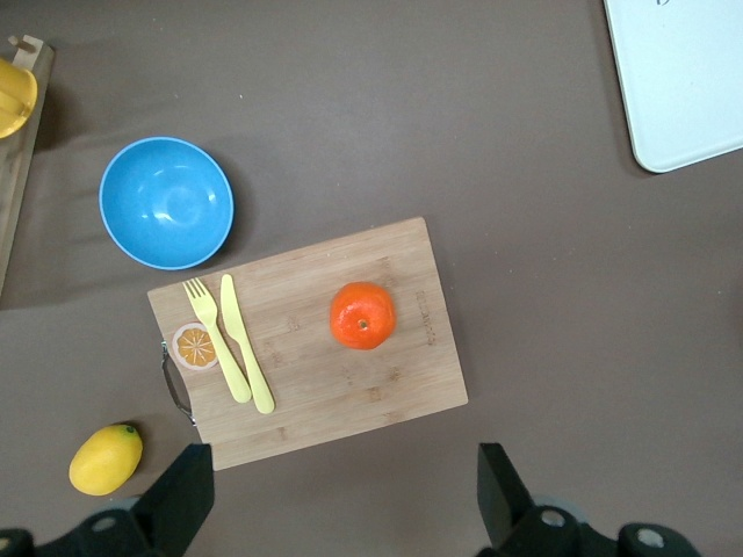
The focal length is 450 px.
Horizontally in the image, which side of the cutting board at column 337, row 391 is the gripper on?
(1) left
(2) right
-> 2
Please state how far the orange at column 362, row 308 has to travel left/right, up/down and forward/back, in directions relative to the camera, to get to the cutting board at column 337, row 391.
(1) left 3.3 cm; up 10.5 cm; forward 7.9 cm
(2) right 3.3 cm; down 10.5 cm; forward 7.9 cm
(3) right 3.3 cm; up 10.5 cm; forward 7.9 cm
(4) left 3.3 cm; down 10.5 cm; forward 7.9 cm
-> 4
